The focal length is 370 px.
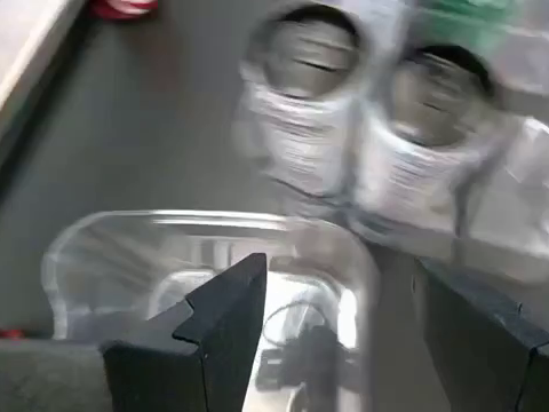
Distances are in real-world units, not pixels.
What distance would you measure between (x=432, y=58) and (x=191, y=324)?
6.39 inches

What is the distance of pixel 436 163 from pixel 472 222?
175 millimetres

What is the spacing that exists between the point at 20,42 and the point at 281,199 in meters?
0.336

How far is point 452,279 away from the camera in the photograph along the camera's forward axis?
0.083 meters

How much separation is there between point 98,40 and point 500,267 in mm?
461

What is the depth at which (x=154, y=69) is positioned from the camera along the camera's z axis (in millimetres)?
399

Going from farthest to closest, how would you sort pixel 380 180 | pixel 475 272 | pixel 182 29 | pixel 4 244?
pixel 182 29 > pixel 4 244 > pixel 475 272 > pixel 380 180

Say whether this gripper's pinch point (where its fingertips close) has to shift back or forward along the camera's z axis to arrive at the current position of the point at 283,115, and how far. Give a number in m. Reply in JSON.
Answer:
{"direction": "forward", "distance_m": 0.071}

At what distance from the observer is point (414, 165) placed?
16.8cm

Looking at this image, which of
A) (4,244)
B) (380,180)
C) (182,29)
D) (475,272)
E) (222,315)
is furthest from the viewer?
(182,29)

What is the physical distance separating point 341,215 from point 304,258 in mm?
47

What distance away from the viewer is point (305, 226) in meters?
0.313

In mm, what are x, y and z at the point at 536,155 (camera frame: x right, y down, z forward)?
(241, -47, 319)

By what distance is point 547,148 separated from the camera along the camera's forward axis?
1.049 feet

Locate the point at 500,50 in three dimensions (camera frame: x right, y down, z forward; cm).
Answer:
(23.3, -16.0, 36.1)

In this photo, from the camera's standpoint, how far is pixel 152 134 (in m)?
0.372

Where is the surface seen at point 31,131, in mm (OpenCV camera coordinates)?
(-240, -74, 388)

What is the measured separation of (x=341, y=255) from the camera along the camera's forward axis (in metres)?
0.307

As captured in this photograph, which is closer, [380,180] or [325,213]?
[380,180]

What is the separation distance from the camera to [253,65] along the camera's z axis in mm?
178

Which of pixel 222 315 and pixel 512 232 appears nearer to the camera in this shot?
pixel 222 315

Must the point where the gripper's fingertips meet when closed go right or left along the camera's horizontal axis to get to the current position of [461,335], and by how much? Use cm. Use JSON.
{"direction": "right", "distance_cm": 2.0}

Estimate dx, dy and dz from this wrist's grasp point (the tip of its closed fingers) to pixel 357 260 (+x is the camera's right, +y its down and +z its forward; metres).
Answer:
(0.049, 0.025, 0.197)

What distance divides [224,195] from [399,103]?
8.00 inches

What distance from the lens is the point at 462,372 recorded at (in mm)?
75

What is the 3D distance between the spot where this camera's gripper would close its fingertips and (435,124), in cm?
9.6
